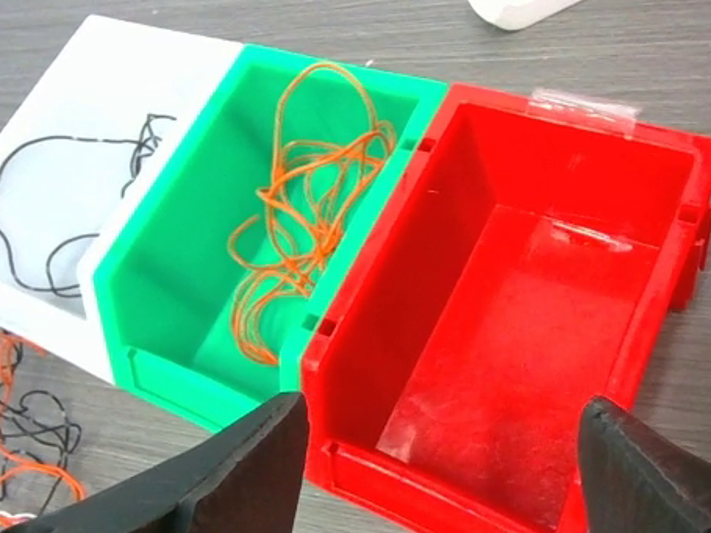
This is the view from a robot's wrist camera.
Which way to the green plastic bin at column 167, row 277 from the tool tip, left or right? -> left
What is the depth gap between the gripper fingertips and the white plastic bin at column 135, row 71, along the approach direction only (inches)? Number only. -> 11.6
How far forward along the gripper's pointing direction does the green plastic bin at column 167, row 277 sit relative to the gripper's fingertips (inches)? Number only. -> 6.0
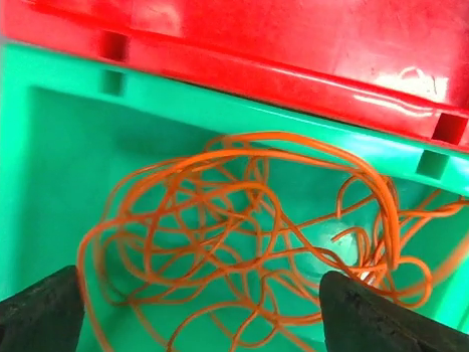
Which way to the green plastic bin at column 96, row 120 from the tool tip, left or right? -> left
What is the depth gap between the gripper fingertips and the green plastic bin, along the approach direction only (inches)? Number only. -> 2.4
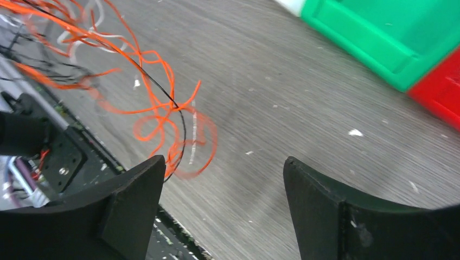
Which way to the green plastic bin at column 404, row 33 from the tool tip, left or right? -> right
What is the depth gap between the gripper fingertips and the green plastic bin, along the approach direction only (inches)? Number only. -> 5.2
